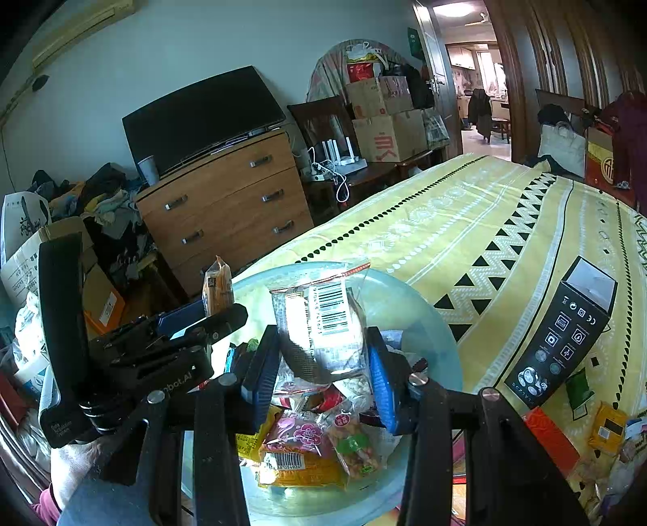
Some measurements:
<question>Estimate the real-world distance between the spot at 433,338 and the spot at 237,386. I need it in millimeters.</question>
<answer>219 mm.</answer>
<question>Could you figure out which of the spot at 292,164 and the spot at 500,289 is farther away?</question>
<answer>The spot at 292,164.</answer>
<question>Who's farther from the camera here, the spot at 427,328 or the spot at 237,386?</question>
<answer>The spot at 427,328.</answer>
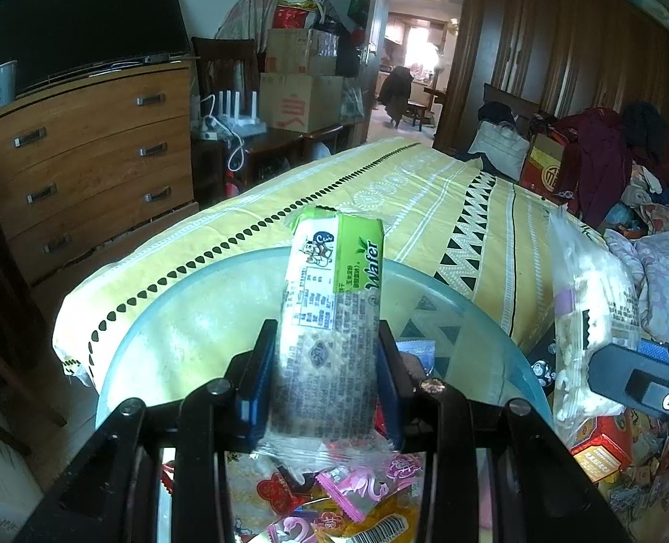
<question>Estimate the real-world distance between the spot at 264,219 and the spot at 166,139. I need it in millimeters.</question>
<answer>669 mm.</answer>
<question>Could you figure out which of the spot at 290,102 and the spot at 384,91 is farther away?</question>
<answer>The spot at 384,91.</answer>
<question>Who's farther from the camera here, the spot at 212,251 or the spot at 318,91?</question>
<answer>The spot at 318,91.</answer>
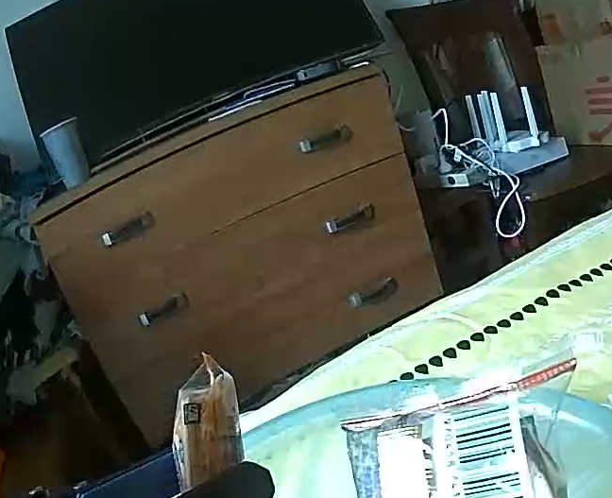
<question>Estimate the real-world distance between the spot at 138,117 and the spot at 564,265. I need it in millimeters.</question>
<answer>956 mm.</answer>
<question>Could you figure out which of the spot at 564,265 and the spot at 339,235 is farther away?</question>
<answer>The spot at 339,235.</answer>
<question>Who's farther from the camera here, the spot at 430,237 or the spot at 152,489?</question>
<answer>The spot at 430,237.</answer>
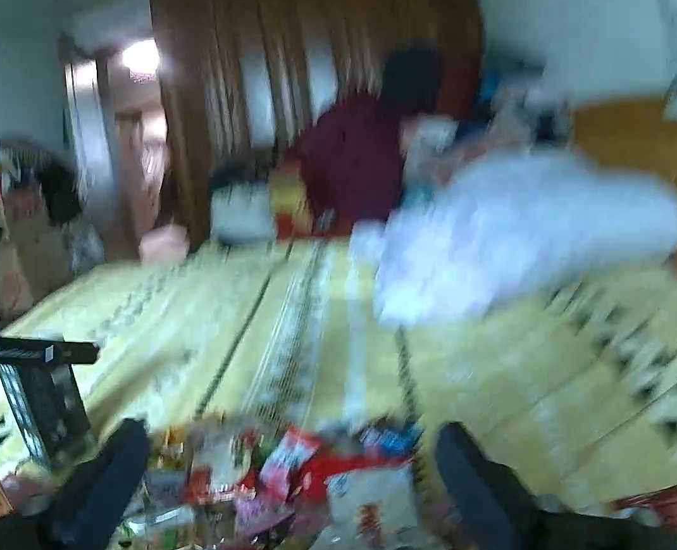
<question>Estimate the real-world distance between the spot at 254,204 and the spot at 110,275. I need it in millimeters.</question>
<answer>818 mm.</answer>
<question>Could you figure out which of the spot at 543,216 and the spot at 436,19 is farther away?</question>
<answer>The spot at 436,19.</answer>
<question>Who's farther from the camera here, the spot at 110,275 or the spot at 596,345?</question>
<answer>The spot at 110,275.</answer>
